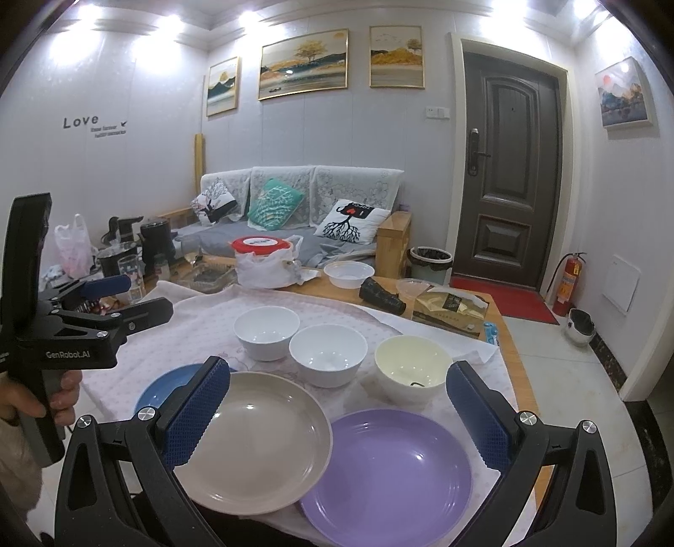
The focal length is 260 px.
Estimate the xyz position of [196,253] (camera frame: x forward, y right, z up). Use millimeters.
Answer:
(732, -442, 104)

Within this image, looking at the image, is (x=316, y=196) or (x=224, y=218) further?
(x=224, y=218)

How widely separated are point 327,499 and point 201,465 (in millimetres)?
151

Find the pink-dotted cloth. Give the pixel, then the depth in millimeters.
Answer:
(202, 320), 535 millimeters

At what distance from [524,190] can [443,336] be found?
1.899 m

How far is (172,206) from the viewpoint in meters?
1.985

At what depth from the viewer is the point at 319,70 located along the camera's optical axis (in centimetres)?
151.3

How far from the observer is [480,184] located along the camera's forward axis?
1.698 m

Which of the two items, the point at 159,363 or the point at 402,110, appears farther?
the point at 402,110

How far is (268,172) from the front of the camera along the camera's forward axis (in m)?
1.907

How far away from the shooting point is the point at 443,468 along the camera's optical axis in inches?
9.22

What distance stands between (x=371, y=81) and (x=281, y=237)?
134.7cm

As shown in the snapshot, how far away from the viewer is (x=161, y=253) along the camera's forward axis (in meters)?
0.762

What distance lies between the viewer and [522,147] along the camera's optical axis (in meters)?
1.437

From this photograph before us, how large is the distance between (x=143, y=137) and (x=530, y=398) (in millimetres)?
2684

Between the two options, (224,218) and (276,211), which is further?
(224,218)

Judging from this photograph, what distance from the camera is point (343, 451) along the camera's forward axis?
10.58 inches

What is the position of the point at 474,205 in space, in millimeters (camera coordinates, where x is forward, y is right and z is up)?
(1780, 1093, 646)
